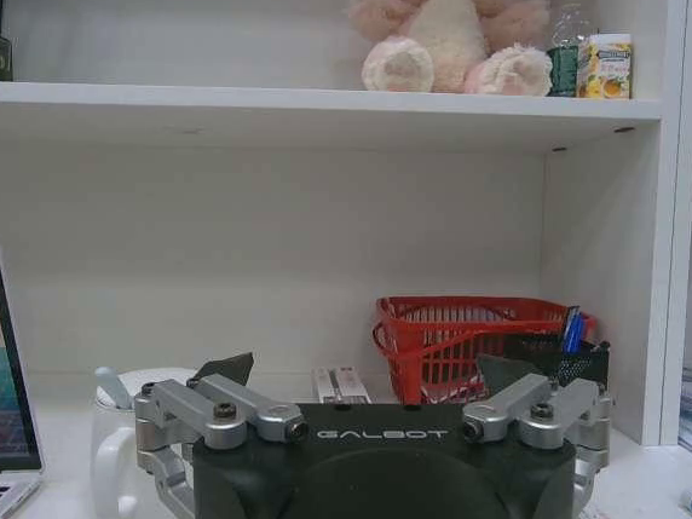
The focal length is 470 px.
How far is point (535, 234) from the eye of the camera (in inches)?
27.82

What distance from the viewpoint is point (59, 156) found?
2.162 ft

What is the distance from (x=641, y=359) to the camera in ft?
1.604

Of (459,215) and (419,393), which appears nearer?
(419,393)

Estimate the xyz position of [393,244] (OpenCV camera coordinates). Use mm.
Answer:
(70, -21, 695)

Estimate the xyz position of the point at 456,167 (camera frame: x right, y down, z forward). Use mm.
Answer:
(162, -135, 692)

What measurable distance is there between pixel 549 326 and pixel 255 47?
20.86 inches

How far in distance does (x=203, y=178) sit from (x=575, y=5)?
20.61 inches

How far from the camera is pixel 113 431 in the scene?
12.98 inches

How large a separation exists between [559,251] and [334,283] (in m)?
0.319

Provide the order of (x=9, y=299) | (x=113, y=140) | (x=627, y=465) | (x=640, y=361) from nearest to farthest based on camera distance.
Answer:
(x=9, y=299), (x=627, y=465), (x=640, y=361), (x=113, y=140)

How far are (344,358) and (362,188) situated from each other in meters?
0.252

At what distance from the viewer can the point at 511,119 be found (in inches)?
18.43

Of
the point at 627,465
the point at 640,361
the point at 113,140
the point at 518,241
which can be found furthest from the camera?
the point at 518,241

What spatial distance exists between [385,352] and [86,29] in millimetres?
598

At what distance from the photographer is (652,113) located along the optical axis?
459 millimetres

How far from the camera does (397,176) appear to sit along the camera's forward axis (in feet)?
2.255

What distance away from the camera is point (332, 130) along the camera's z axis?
1.773ft

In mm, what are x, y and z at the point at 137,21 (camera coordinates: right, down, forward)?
(-291, -333, 649)

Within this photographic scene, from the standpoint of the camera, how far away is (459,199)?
2.281 ft

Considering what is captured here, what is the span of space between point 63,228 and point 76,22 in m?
0.287

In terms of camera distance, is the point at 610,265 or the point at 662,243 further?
the point at 610,265

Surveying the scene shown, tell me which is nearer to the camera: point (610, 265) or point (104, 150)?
point (610, 265)
